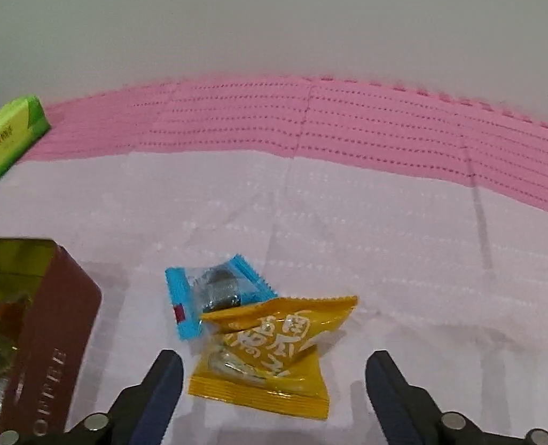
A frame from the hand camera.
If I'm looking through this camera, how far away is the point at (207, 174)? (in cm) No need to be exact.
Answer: 25 centimeters
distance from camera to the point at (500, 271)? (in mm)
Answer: 177 millimeters
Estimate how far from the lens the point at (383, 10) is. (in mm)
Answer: 260 millimeters
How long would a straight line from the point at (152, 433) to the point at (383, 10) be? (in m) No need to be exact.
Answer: 0.36 meters
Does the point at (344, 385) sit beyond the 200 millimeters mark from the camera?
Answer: no
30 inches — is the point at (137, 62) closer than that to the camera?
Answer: yes
